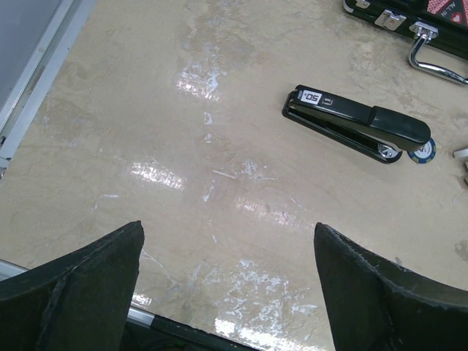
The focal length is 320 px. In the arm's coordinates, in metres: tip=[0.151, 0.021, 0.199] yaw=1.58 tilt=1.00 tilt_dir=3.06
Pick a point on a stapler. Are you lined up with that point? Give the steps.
Stapler: pixel (376, 131)
Spot straight below the gripper: (211, 227)
Offset right in the image ~ 0.162 m
Offset up in the image ~ 0.097 m
Image right, in the arm's axes = (cos(yaw), sin(yaw)) = (cos(1.58), sin(1.58)) = (-0.009, 1.000)
Image up, in the arm's axes = (-sin(yaw), cos(yaw)) = (-1.000, -0.009)
Move = offset right * image right + offset up * image up = 0.162 * (-0.009, 1.000) + 0.097 * (-1.000, -0.009) = (-0.098, 0.161) m
Target = tip + move = (0.151, 0.021) + (-0.098, 0.161) = (0.053, 0.182) m
Distance to move = sqrt((-0.098)**2 + 0.161**2) = 0.188 m
Lined up (within 0.02 m)? 0.188 >= 0.02, so no
